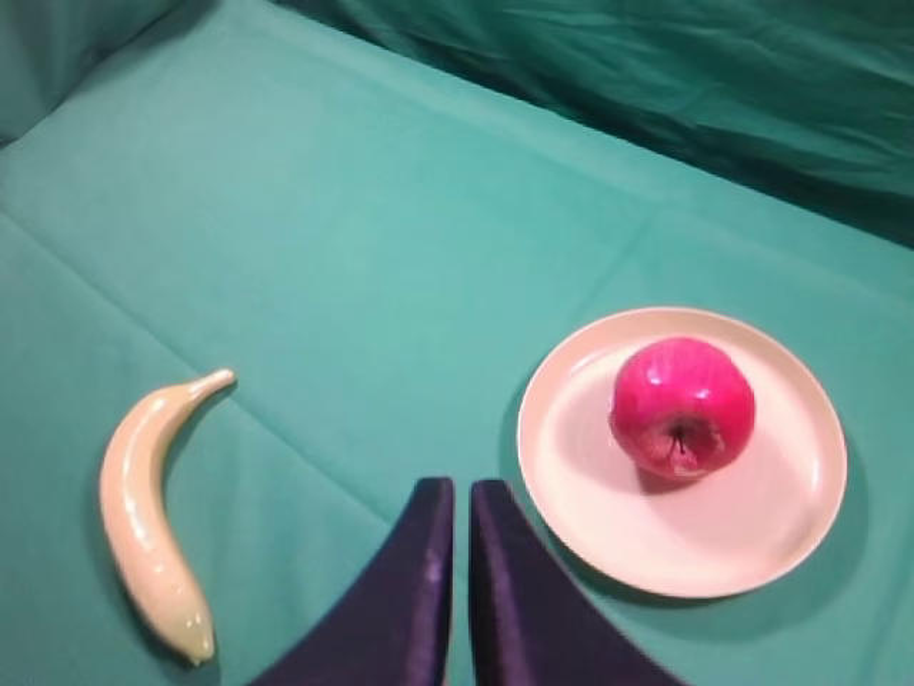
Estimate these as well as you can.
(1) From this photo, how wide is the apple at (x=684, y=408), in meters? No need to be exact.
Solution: 0.08 m
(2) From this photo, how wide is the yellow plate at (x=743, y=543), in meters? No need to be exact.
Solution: 0.19 m
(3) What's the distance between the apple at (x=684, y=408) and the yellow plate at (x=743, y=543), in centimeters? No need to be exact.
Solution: 9 cm
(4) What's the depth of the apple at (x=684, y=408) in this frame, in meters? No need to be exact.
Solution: 0.37 m
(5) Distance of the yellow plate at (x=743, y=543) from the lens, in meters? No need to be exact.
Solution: 0.40 m
